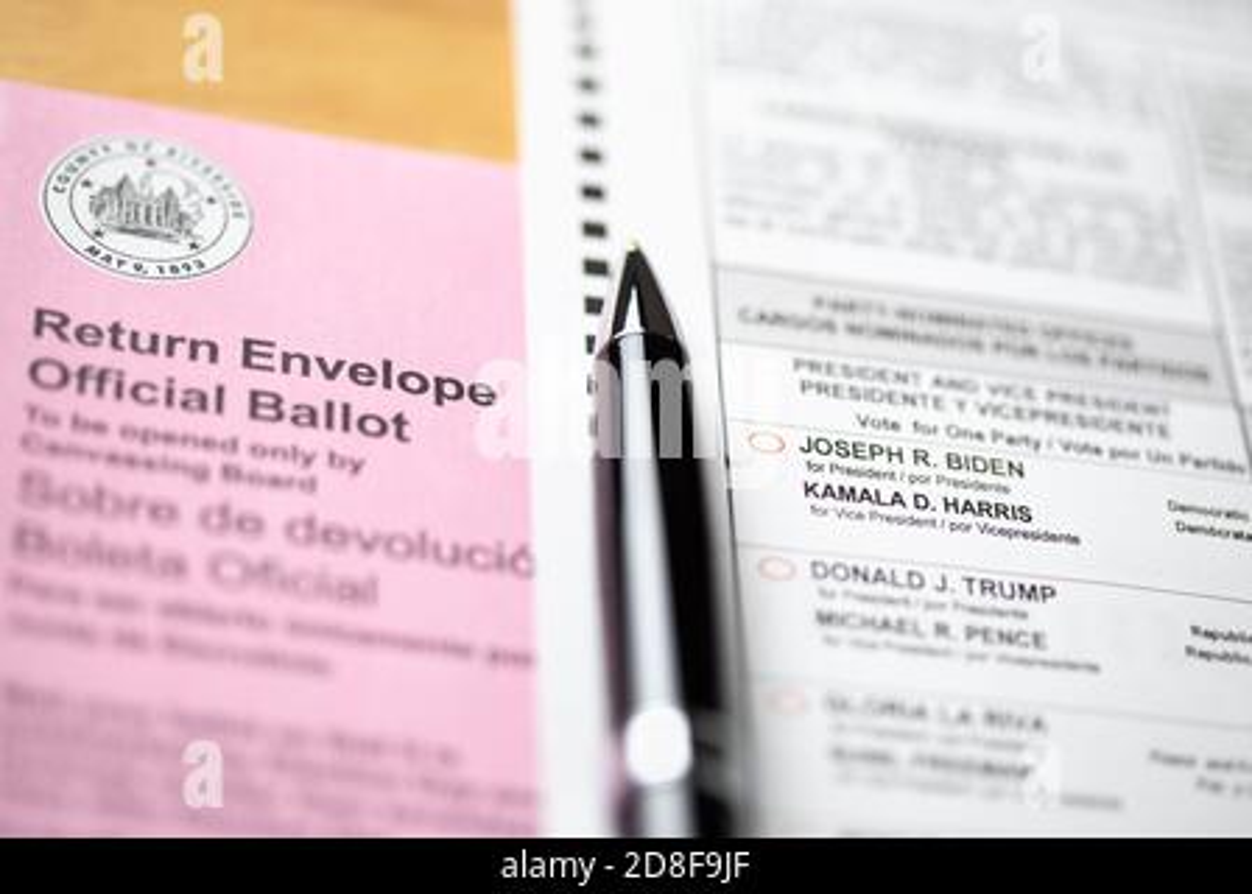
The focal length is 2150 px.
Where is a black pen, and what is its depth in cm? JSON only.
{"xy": [658, 574], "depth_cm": 21.2}
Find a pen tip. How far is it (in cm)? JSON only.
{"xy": [641, 300], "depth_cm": 23.2}
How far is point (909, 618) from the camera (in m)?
0.22
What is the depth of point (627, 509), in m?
0.22
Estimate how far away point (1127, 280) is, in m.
0.26
